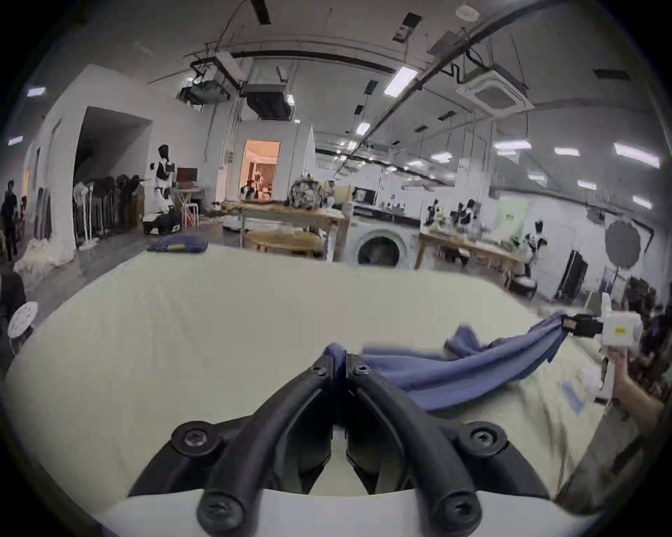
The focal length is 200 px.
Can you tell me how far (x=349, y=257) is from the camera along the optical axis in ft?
5.109

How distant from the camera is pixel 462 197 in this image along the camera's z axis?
560.7cm

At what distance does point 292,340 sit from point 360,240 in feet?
3.886

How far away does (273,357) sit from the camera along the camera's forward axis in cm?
35.8

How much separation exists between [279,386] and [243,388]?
2.49 inches

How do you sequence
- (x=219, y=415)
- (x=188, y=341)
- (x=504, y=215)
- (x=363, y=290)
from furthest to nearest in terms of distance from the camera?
1. (x=504, y=215)
2. (x=363, y=290)
3. (x=188, y=341)
4. (x=219, y=415)

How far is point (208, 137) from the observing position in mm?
4141

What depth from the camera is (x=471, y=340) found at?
0.440 m

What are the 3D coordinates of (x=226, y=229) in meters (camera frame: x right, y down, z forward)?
(-2.207, -0.790, 3.563)

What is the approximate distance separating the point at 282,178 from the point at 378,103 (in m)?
5.162

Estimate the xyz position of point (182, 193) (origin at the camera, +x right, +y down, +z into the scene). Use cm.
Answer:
(-317.9, -156.0, 312.8)

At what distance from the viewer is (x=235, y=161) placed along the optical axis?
514.7 cm

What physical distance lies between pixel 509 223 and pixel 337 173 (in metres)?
6.385

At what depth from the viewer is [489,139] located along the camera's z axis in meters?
4.666

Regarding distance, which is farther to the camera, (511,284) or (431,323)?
(511,284)

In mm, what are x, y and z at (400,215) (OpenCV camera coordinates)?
(501, -414, 1461)

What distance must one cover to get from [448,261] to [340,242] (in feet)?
11.406

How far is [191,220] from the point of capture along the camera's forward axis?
10.950 feet

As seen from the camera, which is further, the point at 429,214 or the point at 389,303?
the point at 429,214

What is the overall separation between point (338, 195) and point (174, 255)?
23.246 ft

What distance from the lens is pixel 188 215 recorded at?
322.5cm

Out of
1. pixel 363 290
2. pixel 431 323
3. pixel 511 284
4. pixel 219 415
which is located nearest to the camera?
pixel 219 415
